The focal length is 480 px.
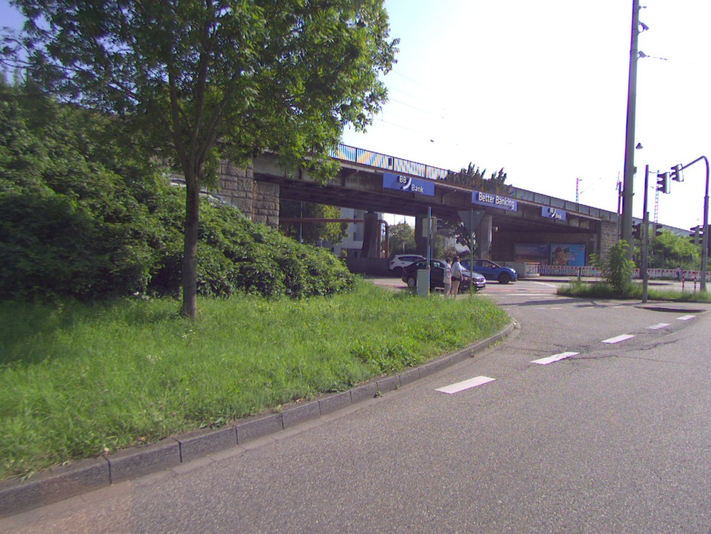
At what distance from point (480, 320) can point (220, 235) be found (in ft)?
22.1

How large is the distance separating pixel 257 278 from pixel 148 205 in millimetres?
3970

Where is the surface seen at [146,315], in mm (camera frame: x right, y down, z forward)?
(-3405, 764, 7909)

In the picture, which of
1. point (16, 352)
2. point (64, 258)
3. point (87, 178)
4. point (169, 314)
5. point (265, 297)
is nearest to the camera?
point (16, 352)

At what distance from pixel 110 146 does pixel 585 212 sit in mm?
50799

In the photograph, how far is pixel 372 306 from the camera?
11.1 metres

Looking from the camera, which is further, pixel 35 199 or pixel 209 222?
pixel 209 222

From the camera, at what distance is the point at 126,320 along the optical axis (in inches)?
292

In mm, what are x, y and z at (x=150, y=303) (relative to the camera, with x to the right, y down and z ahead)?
(-3525, 598, 8334)

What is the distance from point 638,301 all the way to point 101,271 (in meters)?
18.2

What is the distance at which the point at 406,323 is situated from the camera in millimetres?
8841

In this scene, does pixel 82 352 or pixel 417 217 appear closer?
pixel 82 352

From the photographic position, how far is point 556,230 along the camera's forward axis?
5409 centimetres

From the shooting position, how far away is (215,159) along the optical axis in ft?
37.1

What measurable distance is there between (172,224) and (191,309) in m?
6.54

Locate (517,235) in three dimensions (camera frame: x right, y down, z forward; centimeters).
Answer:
(1834, -347, 5488)

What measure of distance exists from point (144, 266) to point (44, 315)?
6.90ft

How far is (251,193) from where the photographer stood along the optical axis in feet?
76.8

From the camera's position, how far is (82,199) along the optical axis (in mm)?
11176

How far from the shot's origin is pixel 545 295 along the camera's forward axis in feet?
68.7

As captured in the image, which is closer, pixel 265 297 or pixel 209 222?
pixel 265 297

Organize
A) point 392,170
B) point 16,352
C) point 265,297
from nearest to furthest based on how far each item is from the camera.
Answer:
point 16,352 < point 265,297 < point 392,170

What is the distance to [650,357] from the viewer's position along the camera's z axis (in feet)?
25.9
